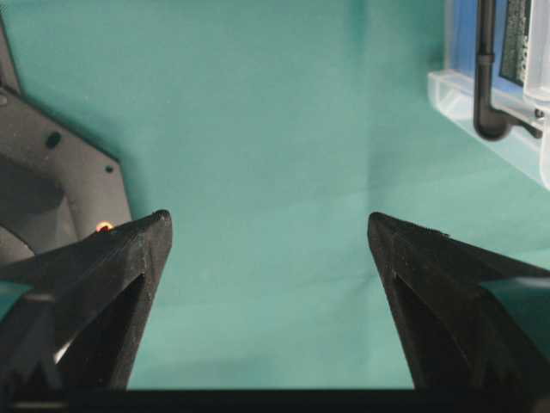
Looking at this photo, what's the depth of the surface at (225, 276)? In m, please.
0.449 m
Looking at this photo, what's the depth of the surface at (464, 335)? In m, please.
0.101 m
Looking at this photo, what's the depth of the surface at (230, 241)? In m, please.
0.435 m
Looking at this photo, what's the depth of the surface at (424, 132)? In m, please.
0.420 m
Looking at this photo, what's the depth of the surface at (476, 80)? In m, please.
0.307 m
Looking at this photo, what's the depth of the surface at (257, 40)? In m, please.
0.373 m
